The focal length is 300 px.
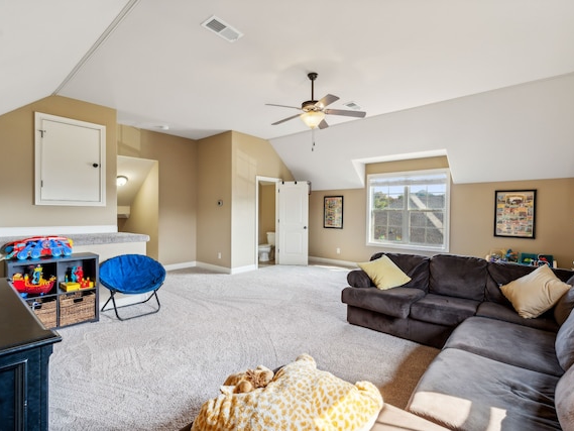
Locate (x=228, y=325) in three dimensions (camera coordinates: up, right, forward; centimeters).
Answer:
(-121, -64, 334)

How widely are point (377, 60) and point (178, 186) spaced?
4.86 meters

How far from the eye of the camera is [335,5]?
2298 mm

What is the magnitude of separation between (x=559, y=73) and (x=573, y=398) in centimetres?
374

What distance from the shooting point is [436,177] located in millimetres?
5774

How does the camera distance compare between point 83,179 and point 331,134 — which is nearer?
point 83,179

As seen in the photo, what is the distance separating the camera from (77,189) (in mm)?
4385

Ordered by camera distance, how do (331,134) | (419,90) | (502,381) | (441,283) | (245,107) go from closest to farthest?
(502,381), (441,283), (419,90), (245,107), (331,134)

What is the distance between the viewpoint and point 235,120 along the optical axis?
532 cm

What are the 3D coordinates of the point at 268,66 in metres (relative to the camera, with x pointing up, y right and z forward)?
(1.63, -0.19, 3.27)

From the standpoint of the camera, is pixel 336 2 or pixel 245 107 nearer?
pixel 336 2

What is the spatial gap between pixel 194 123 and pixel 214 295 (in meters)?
3.10

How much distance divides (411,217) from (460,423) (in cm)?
537

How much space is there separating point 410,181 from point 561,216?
2.46 meters

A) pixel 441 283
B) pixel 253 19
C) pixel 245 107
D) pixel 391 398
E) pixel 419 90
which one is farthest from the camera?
pixel 245 107

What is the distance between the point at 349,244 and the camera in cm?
697

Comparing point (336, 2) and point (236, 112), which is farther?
point (236, 112)

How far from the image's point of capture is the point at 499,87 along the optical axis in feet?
12.1

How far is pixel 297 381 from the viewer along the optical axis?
3.66ft

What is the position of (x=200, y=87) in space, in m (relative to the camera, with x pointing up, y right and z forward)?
(1.65, -1.11, 3.90)

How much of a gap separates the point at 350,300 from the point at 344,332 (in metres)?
0.34

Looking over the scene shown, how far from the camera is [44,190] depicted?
4162mm

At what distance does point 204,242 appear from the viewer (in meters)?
6.65
